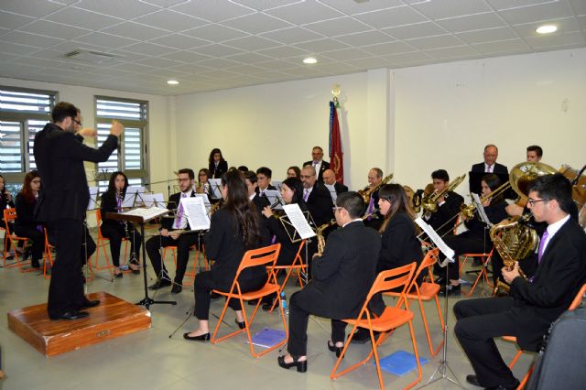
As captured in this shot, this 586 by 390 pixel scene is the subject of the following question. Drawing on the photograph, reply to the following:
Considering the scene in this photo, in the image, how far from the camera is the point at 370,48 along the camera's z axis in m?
6.18

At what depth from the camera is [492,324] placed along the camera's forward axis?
2.59 meters

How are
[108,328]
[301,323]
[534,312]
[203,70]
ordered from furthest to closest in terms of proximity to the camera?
[203,70], [108,328], [301,323], [534,312]

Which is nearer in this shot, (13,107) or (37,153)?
(37,153)

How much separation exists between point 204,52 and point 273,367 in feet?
15.1

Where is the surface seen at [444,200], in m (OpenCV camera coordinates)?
(1.81, 0.06, 5.54)

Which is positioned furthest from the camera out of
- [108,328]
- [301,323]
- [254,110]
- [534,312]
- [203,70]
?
[254,110]

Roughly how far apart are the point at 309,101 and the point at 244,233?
5535 mm

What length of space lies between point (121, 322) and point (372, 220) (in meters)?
3.45

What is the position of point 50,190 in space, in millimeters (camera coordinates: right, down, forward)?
(-1792, -30, 3438)

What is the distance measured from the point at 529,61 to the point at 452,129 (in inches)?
54.9

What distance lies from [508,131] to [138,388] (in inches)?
238

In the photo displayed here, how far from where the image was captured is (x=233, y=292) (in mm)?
3527

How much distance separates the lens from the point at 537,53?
21.3 feet

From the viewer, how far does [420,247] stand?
364cm

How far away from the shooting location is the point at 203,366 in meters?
3.24

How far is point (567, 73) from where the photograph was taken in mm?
6312

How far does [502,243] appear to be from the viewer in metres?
3.10

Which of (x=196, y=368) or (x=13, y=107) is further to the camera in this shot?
(x=13, y=107)

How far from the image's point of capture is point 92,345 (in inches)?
140

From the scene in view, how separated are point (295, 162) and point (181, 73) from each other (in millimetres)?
2640

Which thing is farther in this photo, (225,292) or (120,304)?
(120,304)

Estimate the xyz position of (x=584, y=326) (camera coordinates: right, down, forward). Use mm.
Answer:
(902, 407, 1438)
